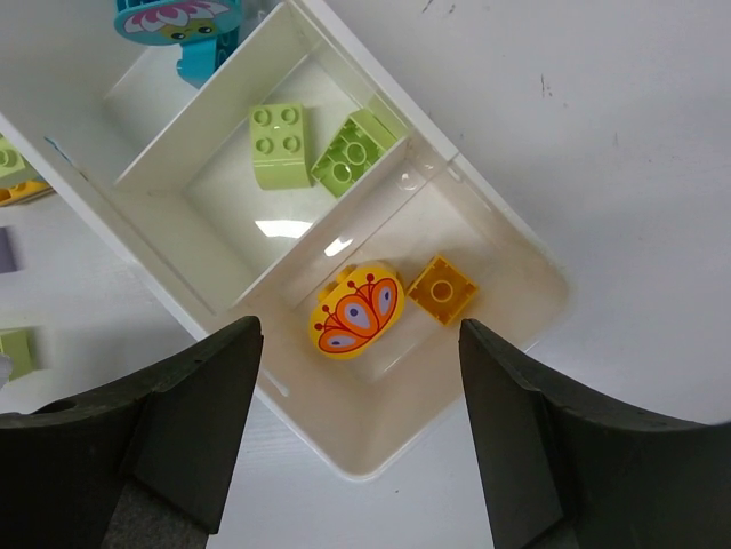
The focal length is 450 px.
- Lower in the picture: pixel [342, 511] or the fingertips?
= Pixel [342, 511]
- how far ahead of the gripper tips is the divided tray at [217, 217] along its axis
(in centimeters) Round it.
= 13
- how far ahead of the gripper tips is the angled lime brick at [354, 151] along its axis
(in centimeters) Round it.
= 14
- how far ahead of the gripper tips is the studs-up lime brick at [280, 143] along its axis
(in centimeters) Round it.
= 14
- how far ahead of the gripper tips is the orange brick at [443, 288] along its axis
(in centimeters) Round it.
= 8
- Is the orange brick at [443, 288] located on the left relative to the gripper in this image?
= No
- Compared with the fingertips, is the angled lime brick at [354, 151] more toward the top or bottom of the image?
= Top
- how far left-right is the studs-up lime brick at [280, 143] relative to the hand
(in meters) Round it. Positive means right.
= -0.05
